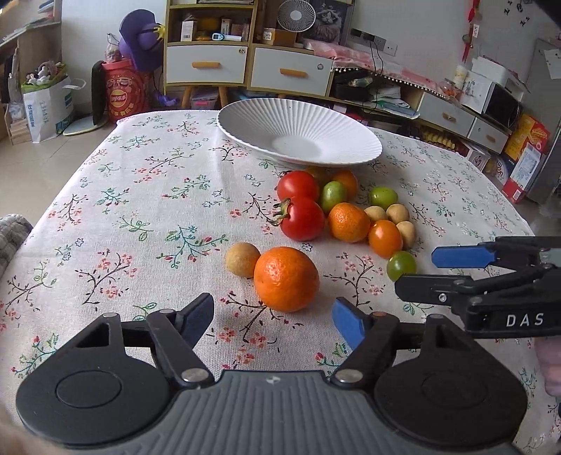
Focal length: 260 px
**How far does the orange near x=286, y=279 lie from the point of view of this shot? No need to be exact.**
0.15 meters

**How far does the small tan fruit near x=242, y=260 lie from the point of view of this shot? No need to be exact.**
0.17 meters

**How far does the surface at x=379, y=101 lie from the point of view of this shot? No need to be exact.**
1.09 meters

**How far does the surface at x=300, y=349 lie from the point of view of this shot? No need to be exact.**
0.15 meters

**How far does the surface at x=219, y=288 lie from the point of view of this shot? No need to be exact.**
0.17 meters

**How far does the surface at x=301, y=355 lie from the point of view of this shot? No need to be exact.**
0.15 meters

